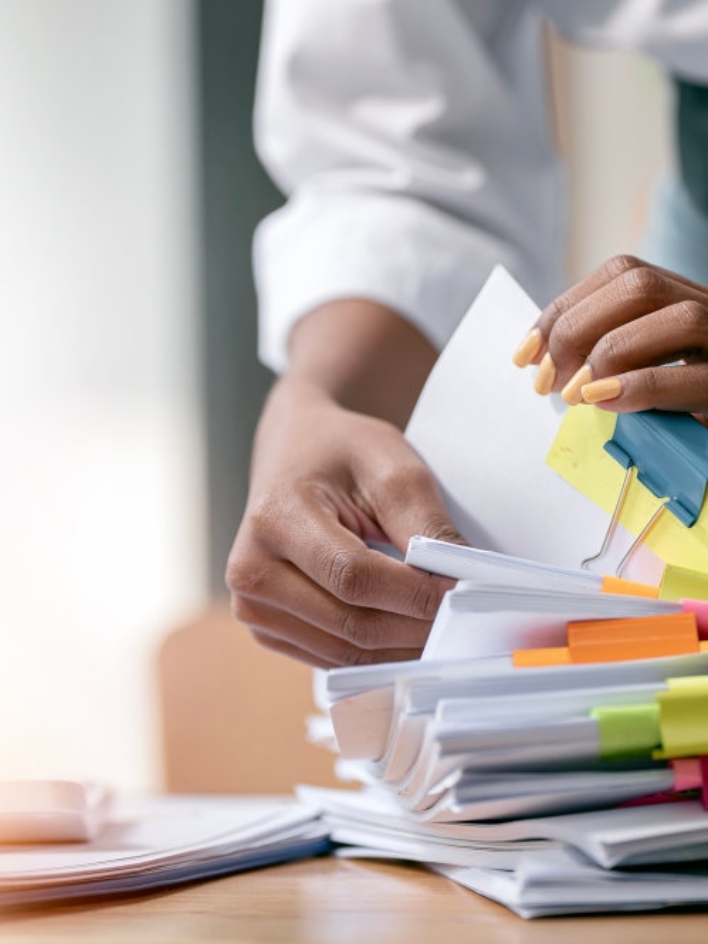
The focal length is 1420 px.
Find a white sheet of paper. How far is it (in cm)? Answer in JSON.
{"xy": [500, 439], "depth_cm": 48.8}
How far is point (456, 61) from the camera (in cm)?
72.4
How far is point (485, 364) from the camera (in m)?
0.493
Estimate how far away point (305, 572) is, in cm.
49.0
